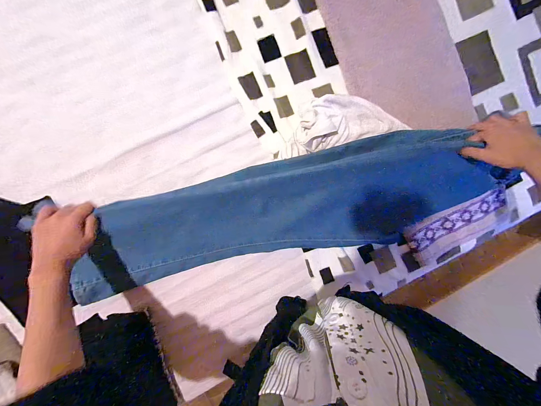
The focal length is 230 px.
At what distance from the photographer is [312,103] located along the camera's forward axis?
0.474 meters

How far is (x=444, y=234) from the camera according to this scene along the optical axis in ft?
1.739

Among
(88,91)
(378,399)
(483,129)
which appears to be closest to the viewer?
(378,399)

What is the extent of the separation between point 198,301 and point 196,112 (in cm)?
40.6

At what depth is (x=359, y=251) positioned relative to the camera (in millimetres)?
522

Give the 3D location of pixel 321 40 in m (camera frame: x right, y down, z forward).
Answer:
(0.108, -0.343, 0.489)

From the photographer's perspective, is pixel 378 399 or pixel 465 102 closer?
pixel 378 399

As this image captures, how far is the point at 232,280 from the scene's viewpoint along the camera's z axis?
511 mm

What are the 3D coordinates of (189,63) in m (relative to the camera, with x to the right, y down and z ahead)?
(-0.167, -0.288, 0.477)

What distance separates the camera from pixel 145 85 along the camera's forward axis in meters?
0.481

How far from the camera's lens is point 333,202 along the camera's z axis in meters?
0.508

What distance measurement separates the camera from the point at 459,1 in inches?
20.43

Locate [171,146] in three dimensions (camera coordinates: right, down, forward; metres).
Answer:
(-0.211, -0.120, 0.493)

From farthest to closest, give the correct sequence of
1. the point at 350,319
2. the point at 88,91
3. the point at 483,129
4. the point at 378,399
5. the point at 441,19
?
the point at 441,19
the point at 88,91
the point at 483,129
the point at 350,319
the point at 378,399

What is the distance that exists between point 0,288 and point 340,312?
636 mm

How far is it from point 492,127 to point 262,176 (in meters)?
0.423

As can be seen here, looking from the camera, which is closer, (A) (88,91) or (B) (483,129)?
(B) (483,129)

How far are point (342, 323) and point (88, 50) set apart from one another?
2.207 feet

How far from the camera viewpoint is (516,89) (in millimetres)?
534

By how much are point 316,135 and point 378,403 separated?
40.5cm

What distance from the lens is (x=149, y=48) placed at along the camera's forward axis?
1.568 feet

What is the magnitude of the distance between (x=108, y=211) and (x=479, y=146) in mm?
685
